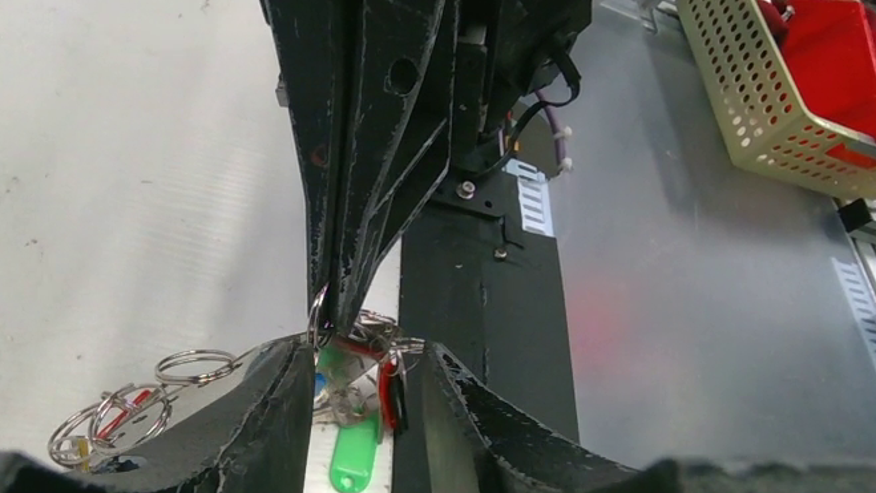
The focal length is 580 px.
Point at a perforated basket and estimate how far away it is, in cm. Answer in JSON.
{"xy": [778, 87], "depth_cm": 53.3}
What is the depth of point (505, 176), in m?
0.46
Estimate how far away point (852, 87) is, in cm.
52.9
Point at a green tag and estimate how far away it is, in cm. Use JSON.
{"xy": [355, 455], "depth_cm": 31.4}
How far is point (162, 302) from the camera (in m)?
0.32
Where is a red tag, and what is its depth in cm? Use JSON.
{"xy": [387, 394], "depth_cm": 32.9}
